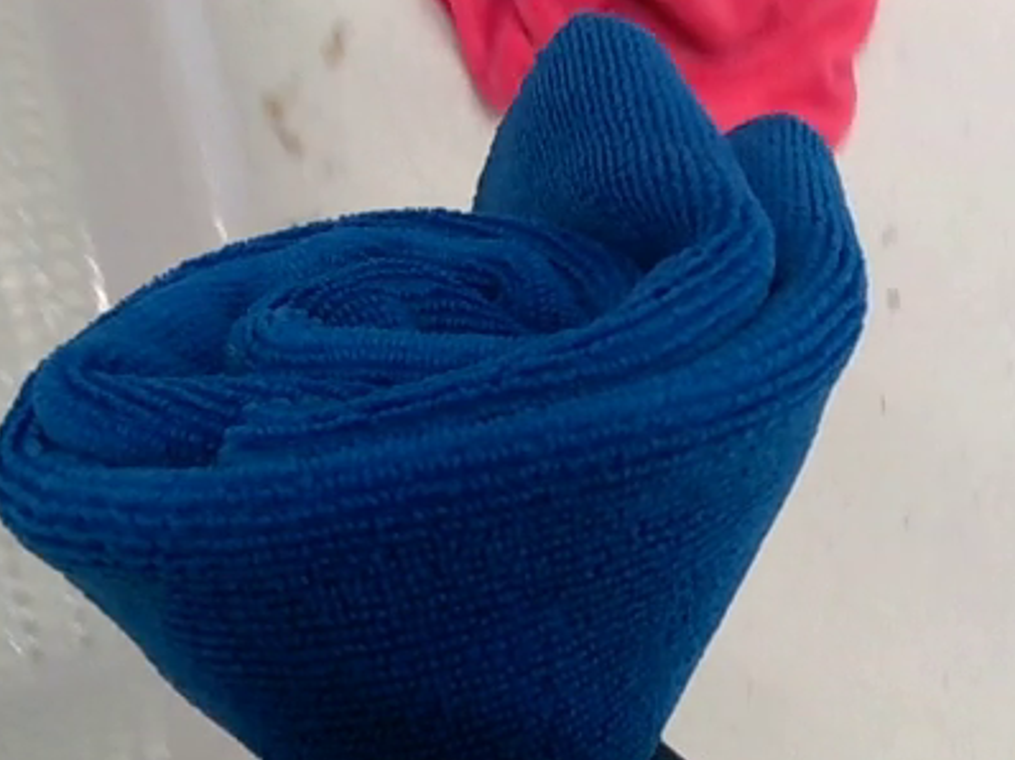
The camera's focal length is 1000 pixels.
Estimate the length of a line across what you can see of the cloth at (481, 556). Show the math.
Physical size ≈ 6.8 cm
Edges: (233, 732), (862, 288)
Apparent size = sqrt((862 - 233)^2 + (732 - 288)^2) = 770 px
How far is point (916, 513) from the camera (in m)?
0.444
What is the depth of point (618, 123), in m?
0.107
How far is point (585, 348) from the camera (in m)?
0.079
